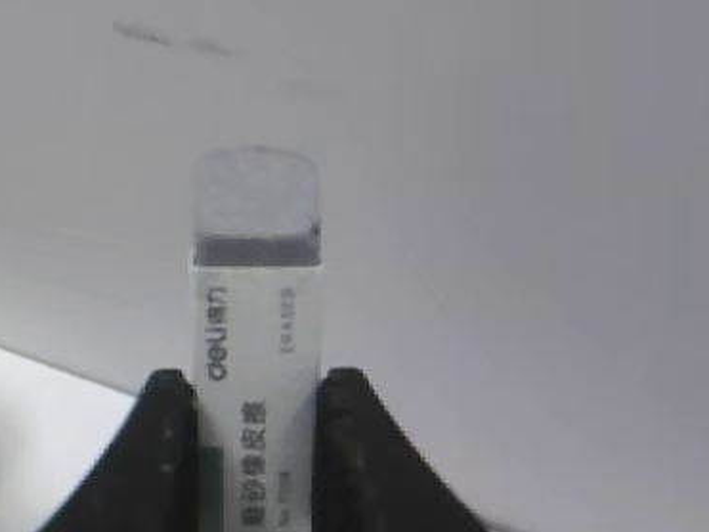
Operator: Estimate the distance between the camera and the eraser located at column 255, row 289. Measure in centimetres.
Robot: approx. 11.1 centimetres
Operator: Distance from camera: which is greater, pixel column 249, row 144 or pixel column 486, row 464?
Robot: pixel column 486, row 464
Operator: how far pixel column 486, row 464 from pixel column 637, row 402
Measure in centimetres.
Robot: approx. 6.2 centimetres
